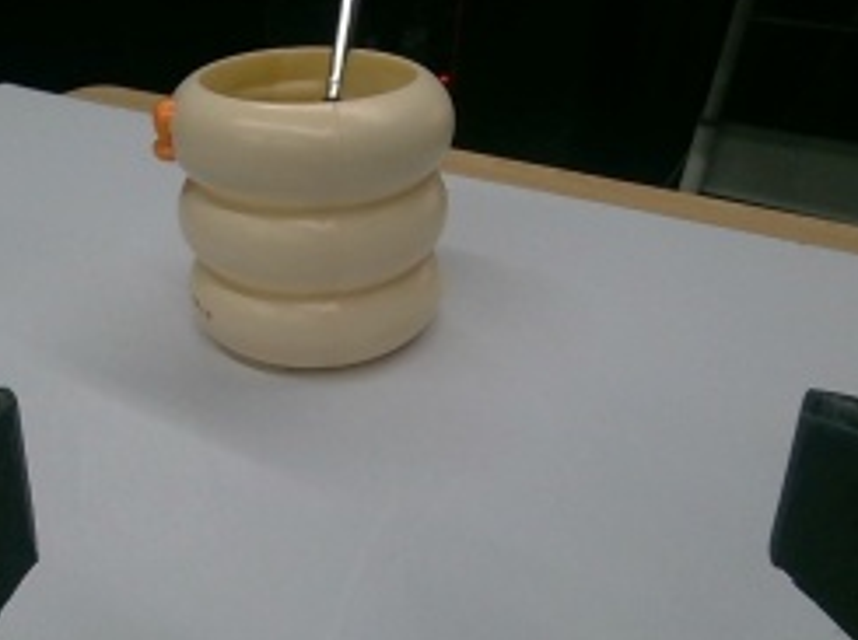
Looking at the picture, what's the actual width of the cup?
(a) 19 cm (b) 10 cm
-> b
